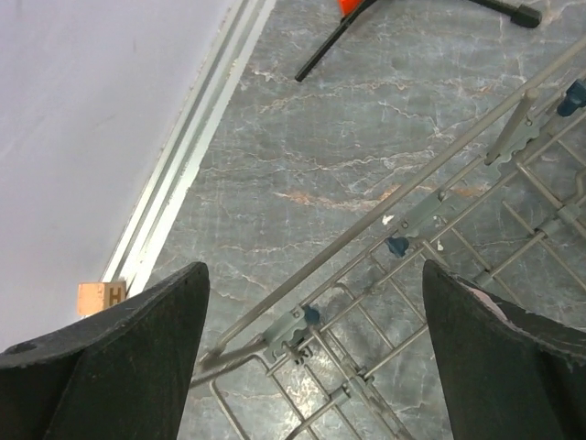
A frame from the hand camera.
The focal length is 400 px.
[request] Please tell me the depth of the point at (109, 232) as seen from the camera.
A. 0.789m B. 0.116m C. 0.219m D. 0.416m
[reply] D
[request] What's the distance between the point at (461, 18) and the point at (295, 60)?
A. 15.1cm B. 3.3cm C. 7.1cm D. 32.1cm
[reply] A
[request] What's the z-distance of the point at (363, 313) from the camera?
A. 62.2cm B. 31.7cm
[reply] B
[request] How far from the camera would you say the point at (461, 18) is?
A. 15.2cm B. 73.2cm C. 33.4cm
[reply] C
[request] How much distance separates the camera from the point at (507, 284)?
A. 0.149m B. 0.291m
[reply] B
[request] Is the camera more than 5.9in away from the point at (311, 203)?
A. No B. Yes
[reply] B
